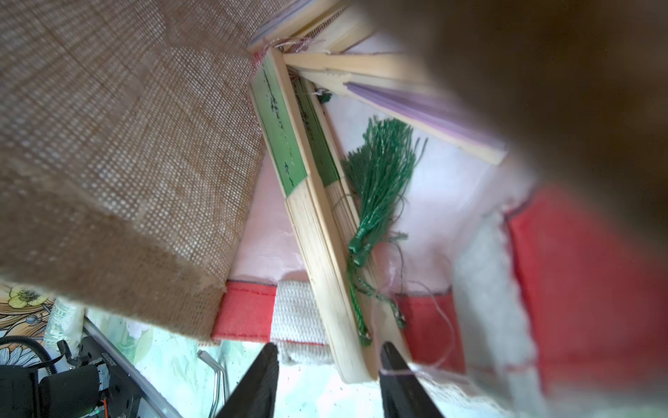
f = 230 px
My fingers vs the green tassel at (388, 140): how far apart, left to right?
a) 3.3 cm to the left
b) 3.3 cm to the right
b)

How much distance separates the camera from the green tassel at (388, 140)?
a) 13.5 cm
b) 19.9 cm
c) 9.1 cm
a)

How much up or down, in end-effector terms, separates the jaws' aim from the green tassel at (388, 140)?
a) 6.4 cm down
b) 6.4 cm up
b)

